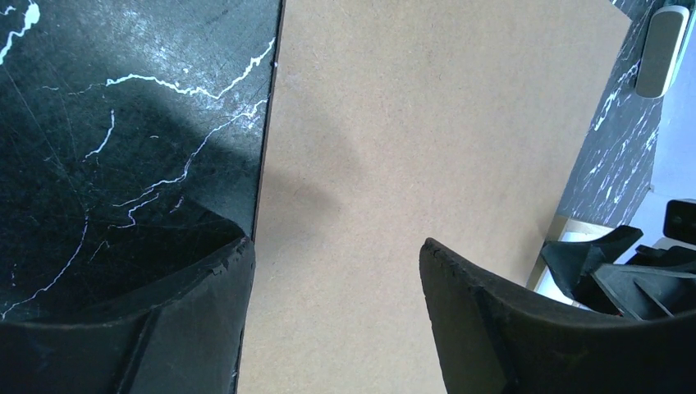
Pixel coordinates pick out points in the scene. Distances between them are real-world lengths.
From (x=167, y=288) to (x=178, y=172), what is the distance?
0.154 feet

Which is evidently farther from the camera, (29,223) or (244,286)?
(244,286)

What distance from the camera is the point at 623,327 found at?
0.139 ft

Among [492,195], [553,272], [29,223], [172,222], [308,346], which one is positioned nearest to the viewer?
[29,223]

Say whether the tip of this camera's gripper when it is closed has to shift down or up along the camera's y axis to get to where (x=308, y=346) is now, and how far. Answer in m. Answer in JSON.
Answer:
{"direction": "down", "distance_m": 0.066}

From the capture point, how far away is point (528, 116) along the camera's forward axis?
0.886 feet

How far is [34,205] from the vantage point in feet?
0.325

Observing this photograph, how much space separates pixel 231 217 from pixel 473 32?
160 mm

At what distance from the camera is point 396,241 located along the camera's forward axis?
8.58 inches

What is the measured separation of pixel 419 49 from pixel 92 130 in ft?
0.460

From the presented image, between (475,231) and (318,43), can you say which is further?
(475,231)

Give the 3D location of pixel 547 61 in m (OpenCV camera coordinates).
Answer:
(0.150, -0.101, 0.257)

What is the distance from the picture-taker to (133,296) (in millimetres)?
84

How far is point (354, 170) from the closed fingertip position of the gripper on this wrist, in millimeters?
41

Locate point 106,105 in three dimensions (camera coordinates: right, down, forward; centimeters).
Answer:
(-6.8, -2.7, 10.1)

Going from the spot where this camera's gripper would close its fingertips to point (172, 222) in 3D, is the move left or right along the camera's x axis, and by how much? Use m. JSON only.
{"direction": "left", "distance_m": 0.058}

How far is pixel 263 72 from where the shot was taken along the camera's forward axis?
0.127 metres

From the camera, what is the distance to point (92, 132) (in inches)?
3.99

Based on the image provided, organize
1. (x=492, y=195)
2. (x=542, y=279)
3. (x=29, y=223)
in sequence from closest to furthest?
(x=29, y=223), (x=492, y=195), (x=542, y=279)

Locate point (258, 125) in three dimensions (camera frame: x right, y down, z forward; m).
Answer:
(-0.031, -0.028, 0.133)

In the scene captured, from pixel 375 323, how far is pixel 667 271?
0.826 feet

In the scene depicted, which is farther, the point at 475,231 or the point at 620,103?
the point at 620,103

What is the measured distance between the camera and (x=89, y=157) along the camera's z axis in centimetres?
10.3

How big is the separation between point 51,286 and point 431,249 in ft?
0.410

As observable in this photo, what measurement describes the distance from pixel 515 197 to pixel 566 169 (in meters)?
0.111

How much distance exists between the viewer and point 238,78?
122 mm

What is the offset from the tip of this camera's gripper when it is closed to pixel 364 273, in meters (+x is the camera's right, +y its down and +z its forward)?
(0.016, 0.026, 0.061)
